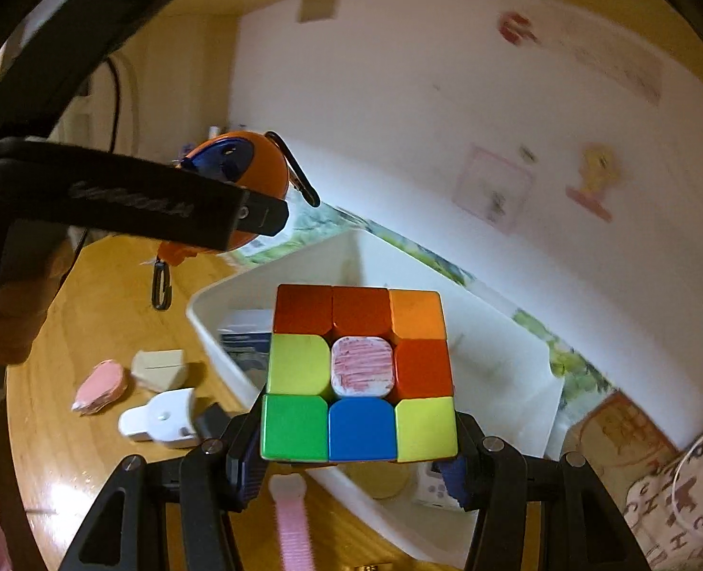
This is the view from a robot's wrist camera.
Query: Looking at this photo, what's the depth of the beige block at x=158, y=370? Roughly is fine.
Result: Around 9 inches
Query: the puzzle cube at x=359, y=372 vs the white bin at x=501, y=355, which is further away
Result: The white bin
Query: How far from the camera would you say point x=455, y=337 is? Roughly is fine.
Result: Around 13 inches
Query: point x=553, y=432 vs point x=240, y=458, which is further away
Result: Point x=553, y=432
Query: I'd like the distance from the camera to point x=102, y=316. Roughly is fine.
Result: Around 12 inches
